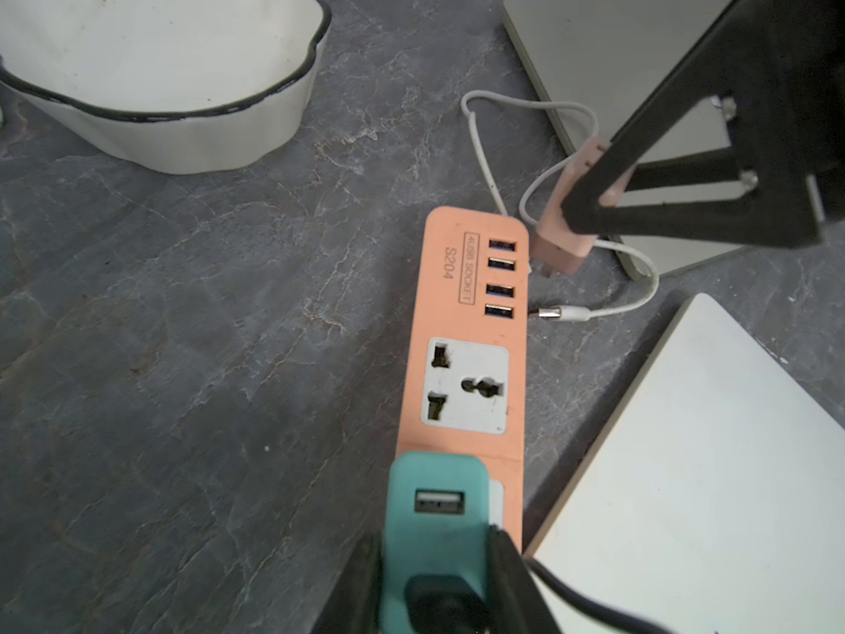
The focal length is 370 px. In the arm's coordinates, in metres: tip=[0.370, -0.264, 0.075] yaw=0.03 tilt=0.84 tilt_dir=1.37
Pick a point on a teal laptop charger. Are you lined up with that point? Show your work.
Teal laptop charger: at (441, 485)
Where the gripper would land, going straight down: (431, 548)
Offset right in the image ≈ 0.000 m
Offset up in the image ≈ 0.015 m
Image right, in the arm's axes = (cos(yaw), sin(yaw)) = (cos(0.03), sin(0.03)) = (1.000, 0.030)
Image up, in the arm's axes = (-sin(yaw), cos(yaw)) = (-0.030, 1.000)
Move = offset right × image right + offset up × image up = 0.000 × (1.000, 0.030) + 0.015 × (-0.030, 1.000) = (0.000, 0.015) m
New position = tip + move = (0.370, -0.264) + (0.000, 0.015) = (0.370, -0.249) m
Length of the move = √(0.000² + 0.015²) = 0.015 m
Lined up (within 0.02 m)? 0.015 < 0.02, so yes
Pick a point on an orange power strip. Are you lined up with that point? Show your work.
Orange power strip: at (462, 404)
Where the gripper would land, going straight down: (431, 548)
Offset right in the image ≈ 0.021 m
Offset up in the image ≈ 0.041 m
Image right, in the arm's axes = (cos(yaw), sin(yaw)) = (cos(0.03), sin(0.03)) = (1.000, 0.030)
Image up, in the arm's axes = (-sin(yaw), cos(yaw)) = (-0.030, 1.000)
Move = offset right × image right + offset up × image up = 0.021 × (1.000, 0.030) + 0.041 × (-0.030, 1.000) = (0.020, 0.042) m
New position = tip + move = (0.370, -0.264) + (0.020, 0.042) = (0.390, -0.222) m
Length of the move = √(0.020² + 0.042²) = 0.047 m
Lined up (within 0.02 m)? 0.047 ≥ 0.02, so no
